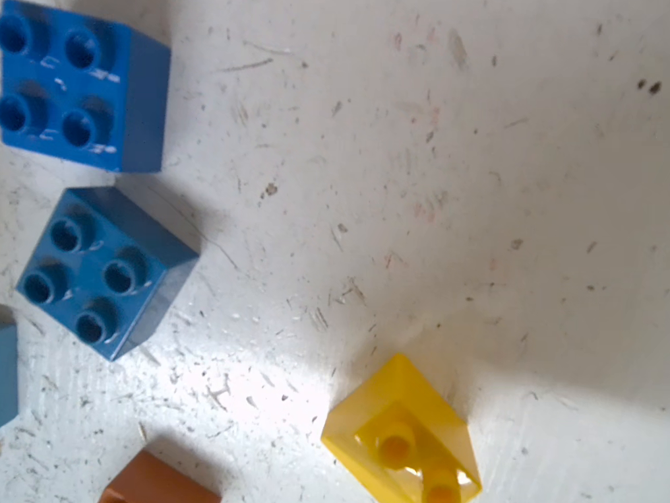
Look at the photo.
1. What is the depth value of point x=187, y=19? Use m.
The camera is 0.127 m from point x=187, y=19.
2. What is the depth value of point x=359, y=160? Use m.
The camera is 0.127 m from point x=359, y=160.
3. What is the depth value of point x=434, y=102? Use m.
The camera is 0.122 m from point x=434, y=102.
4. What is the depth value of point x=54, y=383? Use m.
The camera is 0.148 m from point x=54, y=383.
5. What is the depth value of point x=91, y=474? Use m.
The camera is 0.151 m from point x=91, y=474.
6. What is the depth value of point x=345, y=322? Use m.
The camera is 0.133 m from point x=345, y=322.
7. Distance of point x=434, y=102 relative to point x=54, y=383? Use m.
My estimate is 0.146 m.
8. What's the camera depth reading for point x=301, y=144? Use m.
0.128 m.
